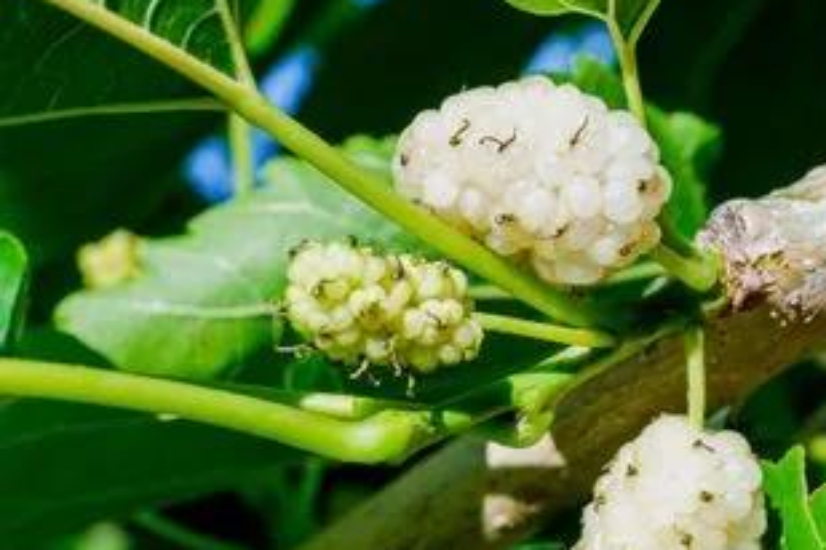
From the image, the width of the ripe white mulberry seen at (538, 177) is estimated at 0.015 m.
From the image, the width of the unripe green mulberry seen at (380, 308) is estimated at 0.009 m.
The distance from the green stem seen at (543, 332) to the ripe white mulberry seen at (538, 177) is 0.016 m.
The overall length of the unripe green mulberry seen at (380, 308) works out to 0.016 m.
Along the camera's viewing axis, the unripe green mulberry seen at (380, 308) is 0.251 m out.
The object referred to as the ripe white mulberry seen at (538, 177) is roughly 0.022 m long.
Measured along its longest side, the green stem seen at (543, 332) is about 0.013 m.
